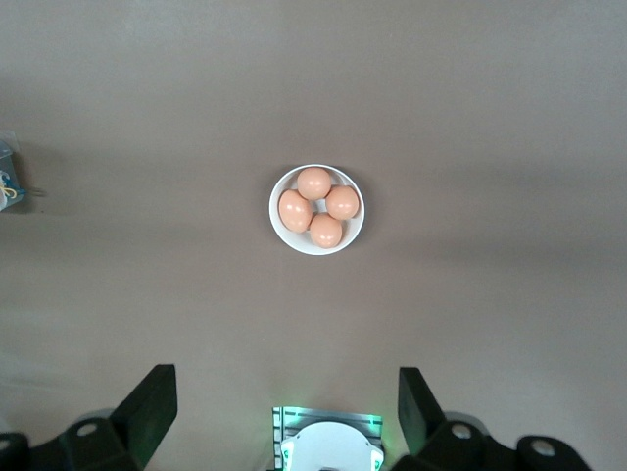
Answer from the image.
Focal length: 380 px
- Width of the orange-brown egg located at [295, 208] please. In centimeters, please. Number only.
= 4.9
- Give me the range from the camera to the orange-brown egg located at [295, 208]. In centimeters, please. Number only.
= 48.1
